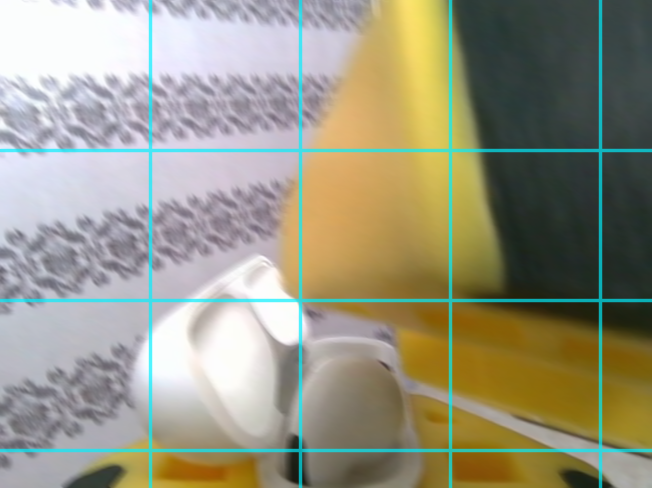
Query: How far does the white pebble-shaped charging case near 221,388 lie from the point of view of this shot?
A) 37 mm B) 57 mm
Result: B
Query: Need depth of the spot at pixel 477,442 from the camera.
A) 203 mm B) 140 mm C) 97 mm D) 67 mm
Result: D
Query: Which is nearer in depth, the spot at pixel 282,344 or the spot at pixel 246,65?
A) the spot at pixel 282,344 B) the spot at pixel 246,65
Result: A
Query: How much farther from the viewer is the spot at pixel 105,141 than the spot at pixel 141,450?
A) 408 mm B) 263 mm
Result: A
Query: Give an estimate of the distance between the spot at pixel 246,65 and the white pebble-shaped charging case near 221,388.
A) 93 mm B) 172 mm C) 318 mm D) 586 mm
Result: D
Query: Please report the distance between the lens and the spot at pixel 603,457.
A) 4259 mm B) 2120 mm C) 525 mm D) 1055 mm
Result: C
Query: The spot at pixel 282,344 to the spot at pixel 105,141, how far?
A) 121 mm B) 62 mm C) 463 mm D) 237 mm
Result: C
